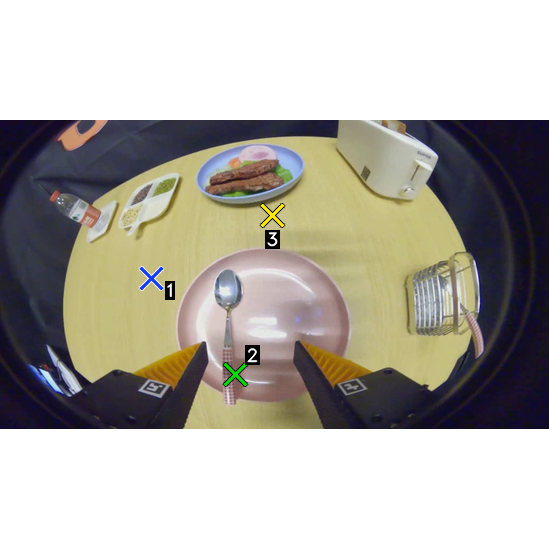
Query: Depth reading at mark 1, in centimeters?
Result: 22.4
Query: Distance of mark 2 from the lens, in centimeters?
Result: 17.3
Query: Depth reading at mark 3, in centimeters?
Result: 25.0
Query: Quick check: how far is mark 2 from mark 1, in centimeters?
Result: 20.6
